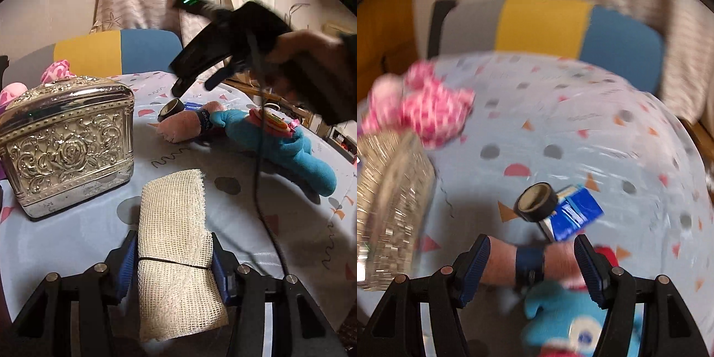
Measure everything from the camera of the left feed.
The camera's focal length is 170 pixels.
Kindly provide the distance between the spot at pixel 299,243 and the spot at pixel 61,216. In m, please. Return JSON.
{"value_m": 0.222}

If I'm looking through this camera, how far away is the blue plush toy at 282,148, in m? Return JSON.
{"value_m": 0.187}

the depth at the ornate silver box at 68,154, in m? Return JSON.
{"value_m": 0.102}

